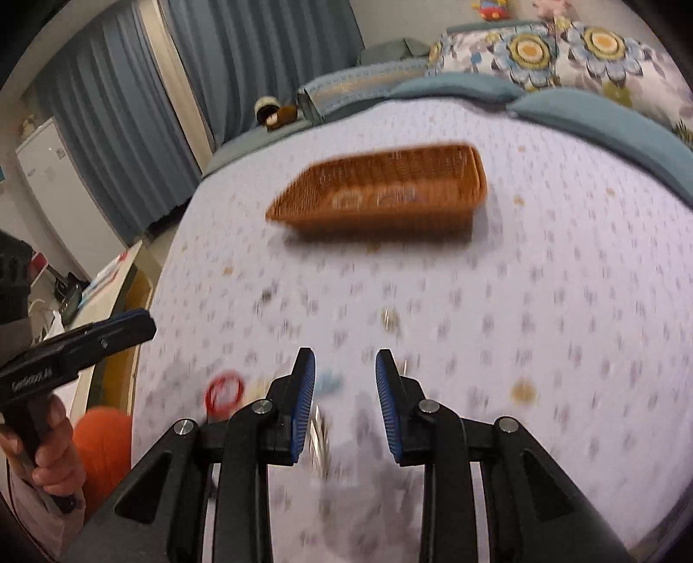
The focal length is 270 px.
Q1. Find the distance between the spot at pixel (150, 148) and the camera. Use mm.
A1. Its depth is about 1572mm.

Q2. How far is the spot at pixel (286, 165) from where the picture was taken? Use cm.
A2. Roughly 68.7cm from the viewpoint.

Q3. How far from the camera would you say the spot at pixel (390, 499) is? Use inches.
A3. 5.0in, roughly.

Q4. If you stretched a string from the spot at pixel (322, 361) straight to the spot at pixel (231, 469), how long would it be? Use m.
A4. Approximately 0.177m.

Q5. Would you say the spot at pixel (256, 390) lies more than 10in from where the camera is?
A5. no

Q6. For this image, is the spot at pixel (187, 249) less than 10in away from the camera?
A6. no

